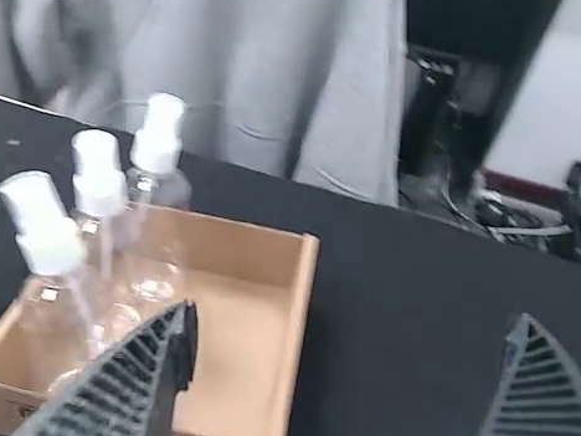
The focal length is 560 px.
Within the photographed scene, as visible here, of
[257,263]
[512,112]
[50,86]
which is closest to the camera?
[257,263]

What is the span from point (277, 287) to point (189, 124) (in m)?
0.38

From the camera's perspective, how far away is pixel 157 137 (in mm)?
317

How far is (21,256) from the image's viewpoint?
37.8 centimetres

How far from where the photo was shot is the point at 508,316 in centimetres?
39.9

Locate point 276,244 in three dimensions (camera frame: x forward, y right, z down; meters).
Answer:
(0.378, -0.010, 0.018)

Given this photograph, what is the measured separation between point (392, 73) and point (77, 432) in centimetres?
60.6

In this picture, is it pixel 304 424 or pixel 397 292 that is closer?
pixel 304 424

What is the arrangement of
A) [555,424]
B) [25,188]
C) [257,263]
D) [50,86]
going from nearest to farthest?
1. [555,424]
2. [25,188]
3. [257,263]
4. [50,86]

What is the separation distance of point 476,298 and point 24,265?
31.4 cm

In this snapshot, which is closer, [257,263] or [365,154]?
[257,263]

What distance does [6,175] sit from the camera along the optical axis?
0.44 m

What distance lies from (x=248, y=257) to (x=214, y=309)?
4.4 cm

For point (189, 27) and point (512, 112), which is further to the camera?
point (512, 112)

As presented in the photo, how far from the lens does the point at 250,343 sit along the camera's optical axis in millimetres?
349

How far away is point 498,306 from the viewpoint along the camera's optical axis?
40.5 cm

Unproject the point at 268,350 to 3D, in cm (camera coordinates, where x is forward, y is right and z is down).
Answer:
(34.7, -1.3, 8.2)

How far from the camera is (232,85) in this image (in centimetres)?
66.6

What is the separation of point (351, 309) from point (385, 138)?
326mm

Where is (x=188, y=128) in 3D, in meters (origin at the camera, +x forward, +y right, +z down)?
(0.720, -0.132, -0.116)

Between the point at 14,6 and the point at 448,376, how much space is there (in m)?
0.68

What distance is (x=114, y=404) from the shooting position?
0.09 m

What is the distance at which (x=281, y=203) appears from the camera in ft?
1.50
